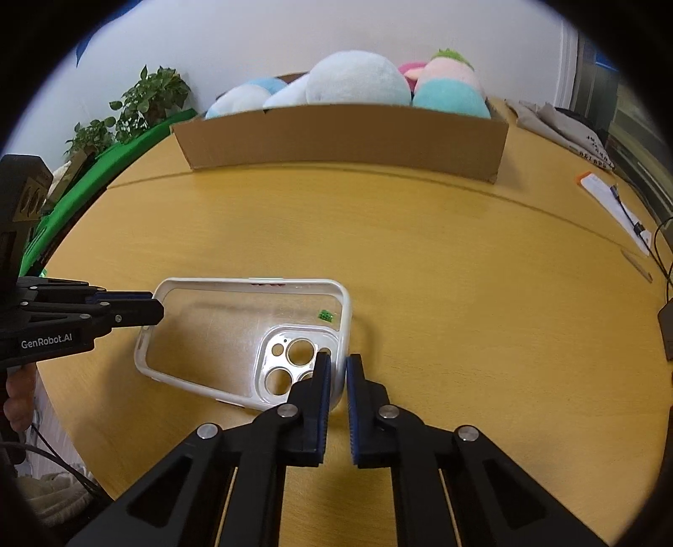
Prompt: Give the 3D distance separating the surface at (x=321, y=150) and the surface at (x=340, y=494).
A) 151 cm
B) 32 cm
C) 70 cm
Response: B

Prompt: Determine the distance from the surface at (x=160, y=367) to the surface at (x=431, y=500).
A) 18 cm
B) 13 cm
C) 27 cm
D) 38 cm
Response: A

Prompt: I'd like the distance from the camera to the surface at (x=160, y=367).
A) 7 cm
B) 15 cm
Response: B

